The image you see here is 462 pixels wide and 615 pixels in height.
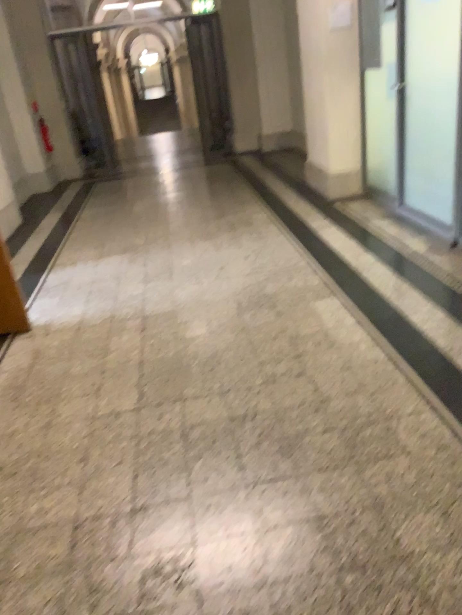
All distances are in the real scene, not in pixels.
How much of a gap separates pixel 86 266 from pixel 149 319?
1.31m

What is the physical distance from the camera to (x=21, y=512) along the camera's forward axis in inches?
73.9

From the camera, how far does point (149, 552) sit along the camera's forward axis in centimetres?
164

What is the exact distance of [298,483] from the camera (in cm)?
183

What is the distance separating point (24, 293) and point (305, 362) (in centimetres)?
243

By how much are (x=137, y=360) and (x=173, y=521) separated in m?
1.17

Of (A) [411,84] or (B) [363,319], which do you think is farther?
(A) [411,84]

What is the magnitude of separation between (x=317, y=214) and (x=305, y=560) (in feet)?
12.5

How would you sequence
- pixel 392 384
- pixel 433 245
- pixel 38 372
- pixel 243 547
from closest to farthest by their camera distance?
pixel 243 547
pixel 392 384
pixel 38 372
pixel 433 245

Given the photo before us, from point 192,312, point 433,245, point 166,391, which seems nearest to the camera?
point 166,391

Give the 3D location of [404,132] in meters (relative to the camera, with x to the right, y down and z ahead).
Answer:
(1.36, -1.37, 4.05)

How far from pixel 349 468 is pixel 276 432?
346 millimetres

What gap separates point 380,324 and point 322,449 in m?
1.05

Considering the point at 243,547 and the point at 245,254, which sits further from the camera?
the point at 245,254

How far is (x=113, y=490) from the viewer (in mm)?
1910

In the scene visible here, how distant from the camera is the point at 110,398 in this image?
2475 mm

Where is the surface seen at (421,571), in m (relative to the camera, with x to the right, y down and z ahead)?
(0.54, 0.76, 1.47)

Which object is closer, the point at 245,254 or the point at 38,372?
the point at 38,372

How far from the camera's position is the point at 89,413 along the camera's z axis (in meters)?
2.38

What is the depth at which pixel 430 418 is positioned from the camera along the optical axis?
6.77 ft

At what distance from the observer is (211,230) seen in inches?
188

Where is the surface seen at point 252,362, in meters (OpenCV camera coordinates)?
(0.11, 0.29, 2.62)

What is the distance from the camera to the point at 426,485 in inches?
69.3
